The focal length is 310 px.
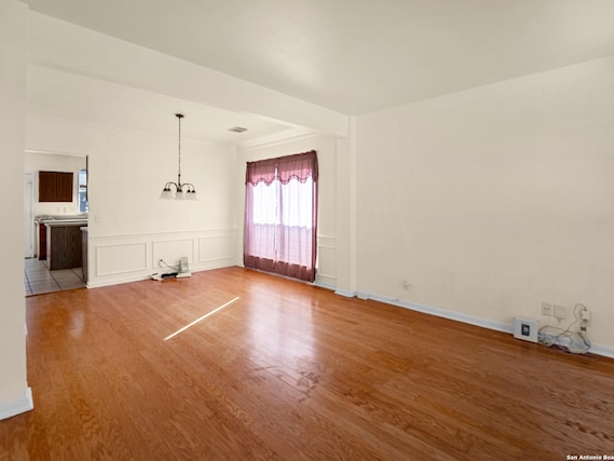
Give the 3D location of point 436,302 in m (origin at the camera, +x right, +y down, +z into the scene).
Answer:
(1.68, 0.94, 4.03)

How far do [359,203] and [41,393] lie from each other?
160 inches

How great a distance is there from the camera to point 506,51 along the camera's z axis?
2.75 m

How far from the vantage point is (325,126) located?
4.45 meters

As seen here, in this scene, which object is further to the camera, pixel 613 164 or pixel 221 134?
pixel 221 134

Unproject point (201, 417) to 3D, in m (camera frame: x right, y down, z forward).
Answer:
(-0.70, 1.23, 2.10)

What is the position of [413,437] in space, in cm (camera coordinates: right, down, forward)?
(65, 125, 188)

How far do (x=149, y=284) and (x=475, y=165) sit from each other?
5.41 m

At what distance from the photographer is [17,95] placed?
208 cm

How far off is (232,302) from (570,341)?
3975 millimetres

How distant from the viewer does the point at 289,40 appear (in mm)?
2621

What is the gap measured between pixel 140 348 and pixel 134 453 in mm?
1485

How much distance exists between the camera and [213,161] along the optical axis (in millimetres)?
6917

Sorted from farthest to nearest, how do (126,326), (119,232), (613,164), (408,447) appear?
(119,232), (126,326), (613,164), (408,447)

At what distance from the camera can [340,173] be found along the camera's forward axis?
499cm

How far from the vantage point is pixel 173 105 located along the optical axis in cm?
432

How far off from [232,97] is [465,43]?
225 centimetres

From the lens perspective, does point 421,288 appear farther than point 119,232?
No

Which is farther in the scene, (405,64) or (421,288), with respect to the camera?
(421,288)

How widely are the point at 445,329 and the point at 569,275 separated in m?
1.33

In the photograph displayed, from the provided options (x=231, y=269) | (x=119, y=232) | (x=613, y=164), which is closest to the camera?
(x=613, y=164)

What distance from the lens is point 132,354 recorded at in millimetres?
2978

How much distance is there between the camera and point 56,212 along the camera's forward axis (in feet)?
27.8
